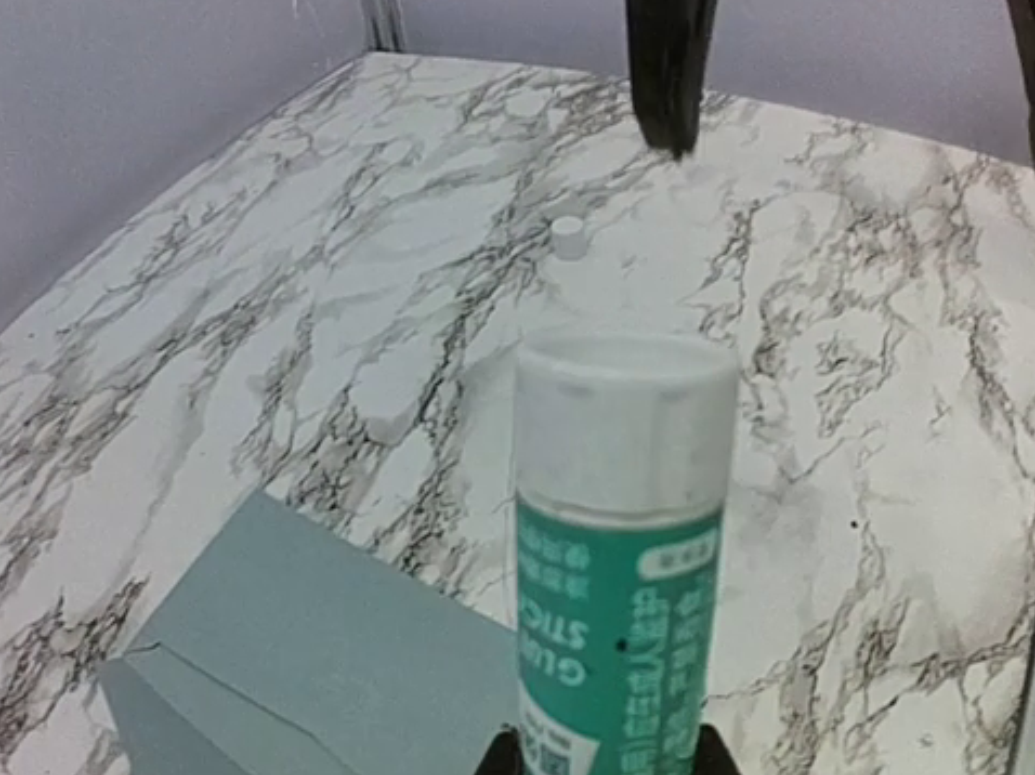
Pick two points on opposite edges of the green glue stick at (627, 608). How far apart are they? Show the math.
Physical span ≈ 1.8 cm
Edge pixels: (518, 608), (713, 608)
Apparent span = 713 - 518 = 195 px
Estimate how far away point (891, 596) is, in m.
0.282
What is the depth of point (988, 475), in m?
0.319
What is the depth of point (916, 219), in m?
0.459
